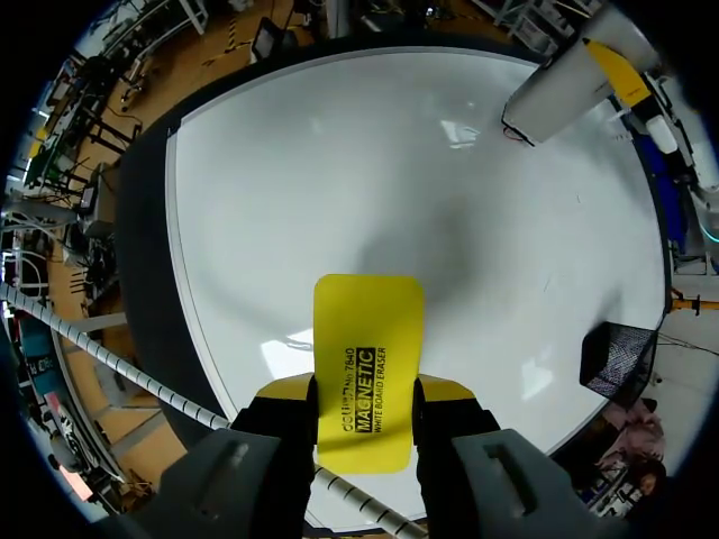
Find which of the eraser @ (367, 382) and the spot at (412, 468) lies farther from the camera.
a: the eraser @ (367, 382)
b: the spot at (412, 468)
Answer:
b: the spot at (412, 468)
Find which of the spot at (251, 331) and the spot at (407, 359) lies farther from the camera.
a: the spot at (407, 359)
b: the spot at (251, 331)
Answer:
b: the spot at (251, 331)
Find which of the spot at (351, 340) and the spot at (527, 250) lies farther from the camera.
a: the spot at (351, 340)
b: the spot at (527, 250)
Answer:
b: the spot at (527, 250)
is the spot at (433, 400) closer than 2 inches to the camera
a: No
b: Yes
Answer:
a: No
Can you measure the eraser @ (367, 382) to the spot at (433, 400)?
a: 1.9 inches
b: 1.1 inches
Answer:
b: 1.1 inches
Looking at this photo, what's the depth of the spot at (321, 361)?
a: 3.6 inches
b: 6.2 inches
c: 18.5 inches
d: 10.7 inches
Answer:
a: 3.6 inches
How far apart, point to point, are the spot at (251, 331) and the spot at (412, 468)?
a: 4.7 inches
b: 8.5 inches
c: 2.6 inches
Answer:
b: 8.5 inches
